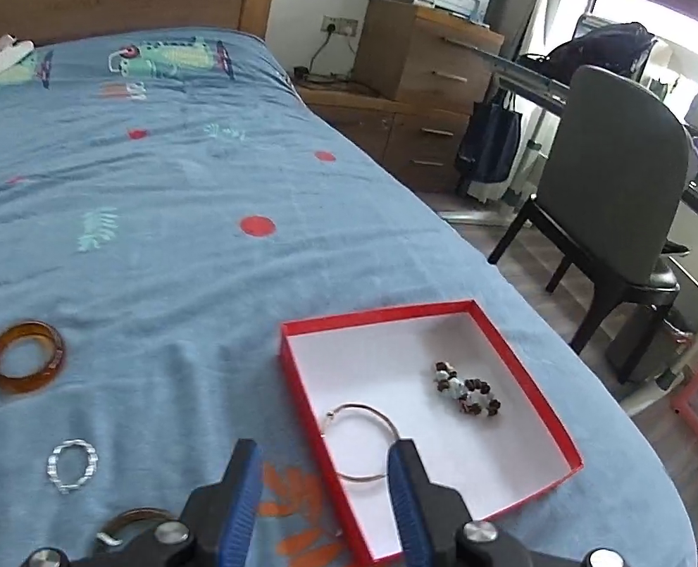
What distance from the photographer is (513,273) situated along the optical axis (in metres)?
1.620

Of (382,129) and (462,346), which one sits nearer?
(462,346)

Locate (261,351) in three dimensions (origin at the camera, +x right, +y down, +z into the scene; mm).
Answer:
(-77, 60, 373)

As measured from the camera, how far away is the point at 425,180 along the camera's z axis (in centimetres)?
197.4

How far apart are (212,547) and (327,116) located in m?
1.670

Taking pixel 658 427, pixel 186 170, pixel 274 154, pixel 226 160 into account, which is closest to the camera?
pixel 186 170

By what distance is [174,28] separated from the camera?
48.75 inches

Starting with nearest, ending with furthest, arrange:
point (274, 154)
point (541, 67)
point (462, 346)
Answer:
point (462, 346)
point (274, 154)
point (541, 67)

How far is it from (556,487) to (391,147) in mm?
1656

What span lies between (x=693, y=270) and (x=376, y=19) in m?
1.623

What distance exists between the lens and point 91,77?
0.987 meters

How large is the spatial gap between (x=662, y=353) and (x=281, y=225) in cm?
135.4

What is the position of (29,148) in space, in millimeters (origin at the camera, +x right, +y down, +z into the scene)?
(-575, -270, 611)

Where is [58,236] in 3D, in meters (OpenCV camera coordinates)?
(-0.346, -0.068, 0.435)

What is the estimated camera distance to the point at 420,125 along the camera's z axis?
1770 millimetres

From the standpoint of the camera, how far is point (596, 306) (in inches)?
37.70

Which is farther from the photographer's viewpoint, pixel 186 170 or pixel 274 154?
pixel 274 154

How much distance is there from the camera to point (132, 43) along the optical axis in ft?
3.589

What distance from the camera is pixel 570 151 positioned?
0.981m

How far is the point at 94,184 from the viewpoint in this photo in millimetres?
543

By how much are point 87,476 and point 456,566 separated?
27.4cm

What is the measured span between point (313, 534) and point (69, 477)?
177 millimetres

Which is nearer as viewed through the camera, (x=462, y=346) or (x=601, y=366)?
(x=462, y=346)
